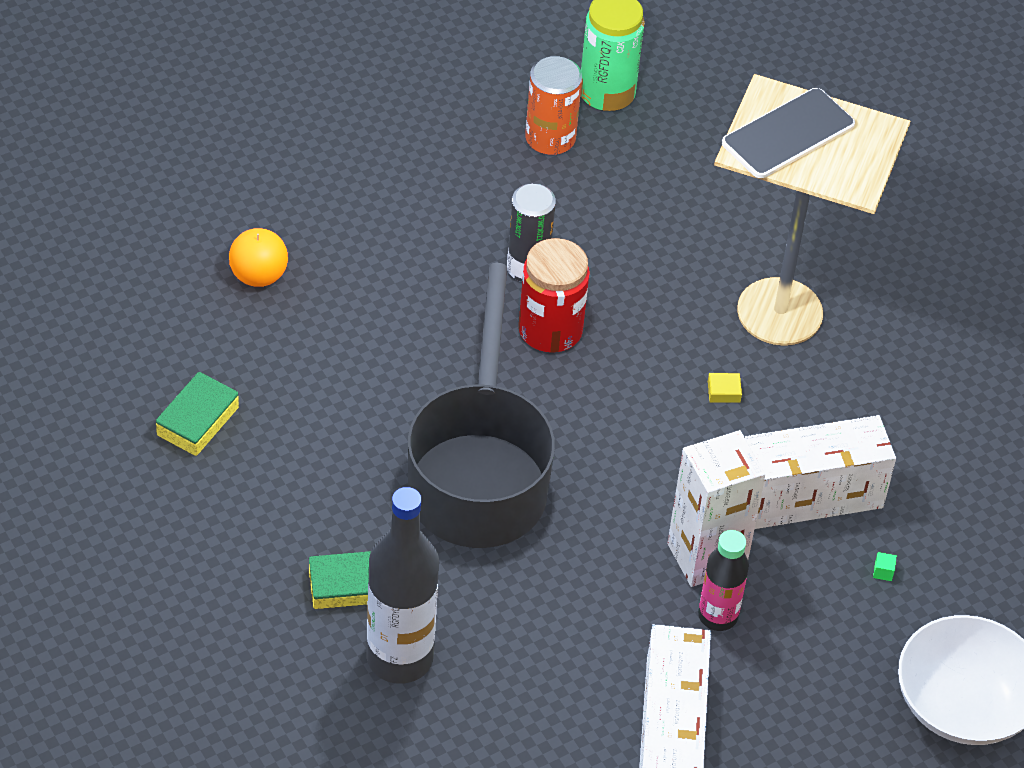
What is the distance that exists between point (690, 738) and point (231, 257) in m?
0.872

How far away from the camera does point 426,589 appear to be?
10.430 feet

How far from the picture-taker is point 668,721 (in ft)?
10.548

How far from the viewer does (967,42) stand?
3.988 m

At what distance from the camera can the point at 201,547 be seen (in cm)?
340.9

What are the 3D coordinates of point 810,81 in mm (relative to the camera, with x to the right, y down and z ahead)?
(397, -403, 3927)

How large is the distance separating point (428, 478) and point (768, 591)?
422 mm

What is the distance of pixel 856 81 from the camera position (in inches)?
154.77

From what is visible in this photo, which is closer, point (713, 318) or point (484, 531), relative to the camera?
point (484, 531)

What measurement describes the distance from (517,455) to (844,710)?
502mm

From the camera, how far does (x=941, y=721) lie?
3.311 metres

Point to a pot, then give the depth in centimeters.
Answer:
[481,450], 351.3 centimeters

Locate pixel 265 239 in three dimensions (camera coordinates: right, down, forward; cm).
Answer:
(-30.2, -17.7, 361.8)

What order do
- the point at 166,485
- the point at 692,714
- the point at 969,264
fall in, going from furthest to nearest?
the point at 969,264, the point at 166,485, the point at 692,714

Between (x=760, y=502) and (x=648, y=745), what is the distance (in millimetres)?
371

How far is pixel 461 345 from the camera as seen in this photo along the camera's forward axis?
3616 mm

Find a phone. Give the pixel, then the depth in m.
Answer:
(788, 132), 3.422 m

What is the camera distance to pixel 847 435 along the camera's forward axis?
343.5cm

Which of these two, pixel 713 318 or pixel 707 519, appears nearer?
pixel 707 519
